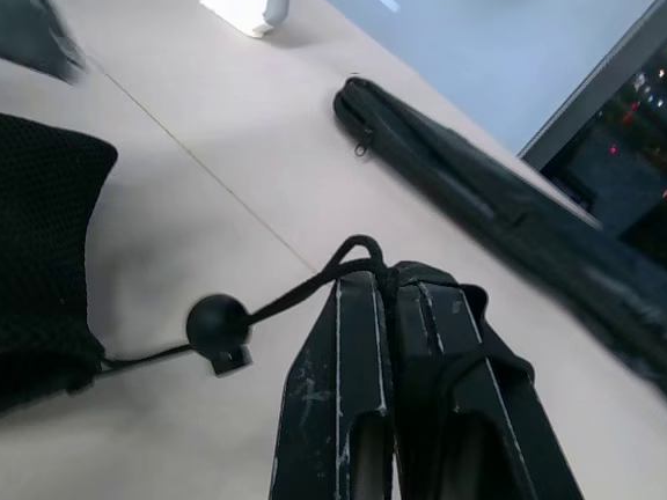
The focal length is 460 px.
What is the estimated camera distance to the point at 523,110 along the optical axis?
813 millimetres

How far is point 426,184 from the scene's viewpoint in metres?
0.413

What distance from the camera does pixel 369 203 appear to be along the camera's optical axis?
37.3 cm

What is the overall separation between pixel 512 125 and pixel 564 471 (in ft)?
2.845

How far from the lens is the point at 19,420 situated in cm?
15.8

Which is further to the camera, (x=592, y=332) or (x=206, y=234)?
(x=592, y=332)

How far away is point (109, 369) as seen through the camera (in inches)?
6.91

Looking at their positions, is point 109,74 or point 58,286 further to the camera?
point 109,74

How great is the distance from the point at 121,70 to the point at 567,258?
393 mm

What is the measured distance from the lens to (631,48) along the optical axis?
72.8 centimetres

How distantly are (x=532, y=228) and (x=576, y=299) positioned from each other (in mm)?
78

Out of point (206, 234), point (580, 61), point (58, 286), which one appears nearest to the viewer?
point (58, 286)

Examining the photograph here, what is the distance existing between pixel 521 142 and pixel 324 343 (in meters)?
0.865

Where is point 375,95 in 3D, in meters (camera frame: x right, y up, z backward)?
(0.040, 0.145, -0.429)

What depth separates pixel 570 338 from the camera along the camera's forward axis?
14.97 inches

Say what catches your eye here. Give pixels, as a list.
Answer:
- black drawstring pouch (27, 229)

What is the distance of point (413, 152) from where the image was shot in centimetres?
41.0

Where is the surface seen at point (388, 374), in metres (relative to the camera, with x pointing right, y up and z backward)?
(0.008, -0.017, -0.062)
